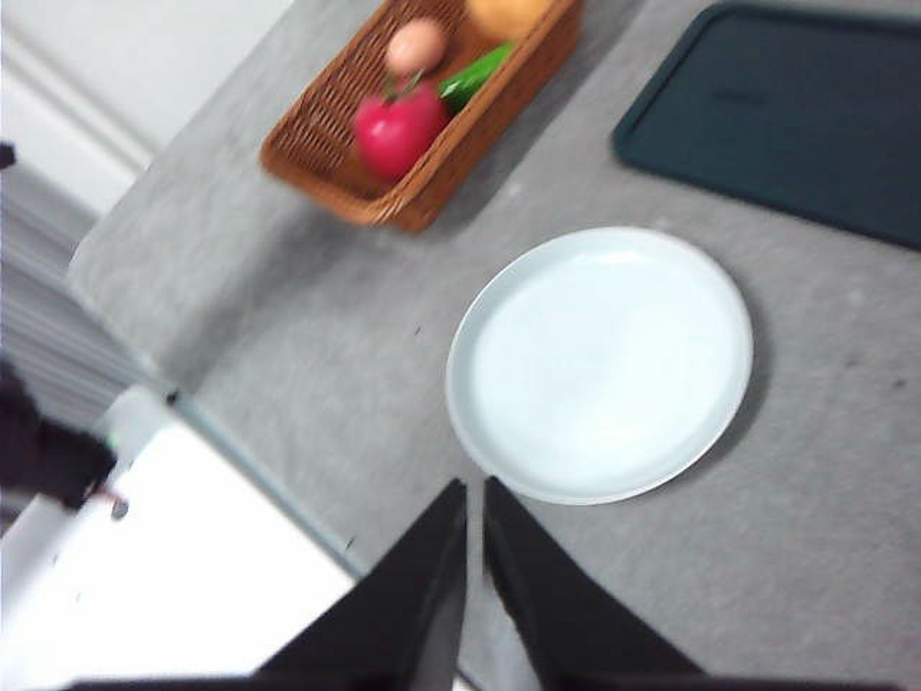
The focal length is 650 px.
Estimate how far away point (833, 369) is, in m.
0.347
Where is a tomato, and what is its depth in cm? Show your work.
Position in the image: (397, 128)
Edges: (362, 159), (433, 87)
Span in the image = √((433 - 362)² + (159 - 87)²) = 101 px
True span ≈ 7.8 cm
Distance from the camera = focal length · true span / span in the image = 650 · 7.8 / 101 = 50.2 cm
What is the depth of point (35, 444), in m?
0.486
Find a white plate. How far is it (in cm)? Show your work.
Position in the image: (599, 360)
Edges: (491, 473), (707, 256)
Span in the image = √((707 - 491)² + (473 - 256)²) = 306 px
True span ≈ 18.4 cm
Distance from the camera = focal length · true span / span in the image = 650 · 18.4 / 306 = 39.1 cm
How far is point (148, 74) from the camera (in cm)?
126.1
